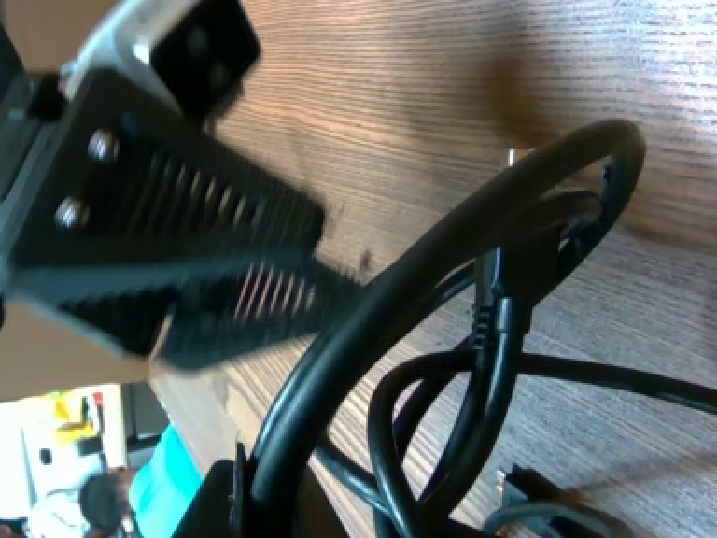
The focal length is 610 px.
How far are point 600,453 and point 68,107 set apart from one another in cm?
19.1

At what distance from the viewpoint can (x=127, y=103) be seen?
0.15m

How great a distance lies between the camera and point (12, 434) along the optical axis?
2.37 m

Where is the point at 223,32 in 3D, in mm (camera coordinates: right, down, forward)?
(-49, -85, 212)

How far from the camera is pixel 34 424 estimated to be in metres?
2.14

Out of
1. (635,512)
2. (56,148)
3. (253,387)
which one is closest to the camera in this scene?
(56,148)

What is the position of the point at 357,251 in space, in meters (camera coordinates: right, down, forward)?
(-0.002, -0.009, 0.313)

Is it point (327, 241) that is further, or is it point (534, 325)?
point (327, 241)

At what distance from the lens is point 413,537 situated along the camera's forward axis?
4.41 inches

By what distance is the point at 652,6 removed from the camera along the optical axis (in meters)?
0.17

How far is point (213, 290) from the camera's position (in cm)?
20.2

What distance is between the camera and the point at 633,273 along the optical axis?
0.19 meters

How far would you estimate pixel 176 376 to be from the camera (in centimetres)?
69.7

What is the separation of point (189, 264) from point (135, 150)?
34 mm

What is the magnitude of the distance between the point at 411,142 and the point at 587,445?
0.13m

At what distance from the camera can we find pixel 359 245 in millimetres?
310

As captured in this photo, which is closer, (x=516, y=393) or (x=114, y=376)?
(x=516, y=393)

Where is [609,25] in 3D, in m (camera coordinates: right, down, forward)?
(0.069, -0.069, 0.182)

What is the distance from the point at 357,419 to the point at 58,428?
2.21 meters

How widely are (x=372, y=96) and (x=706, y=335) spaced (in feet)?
0.55

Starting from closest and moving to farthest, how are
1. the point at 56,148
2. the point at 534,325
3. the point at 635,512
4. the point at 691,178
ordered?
the point at 56,148 → the point at 691,178 → the point at 635,512 → the point at 534,325

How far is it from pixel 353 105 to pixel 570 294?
5.57 inches

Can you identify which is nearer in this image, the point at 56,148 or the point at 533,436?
the point at 56,148
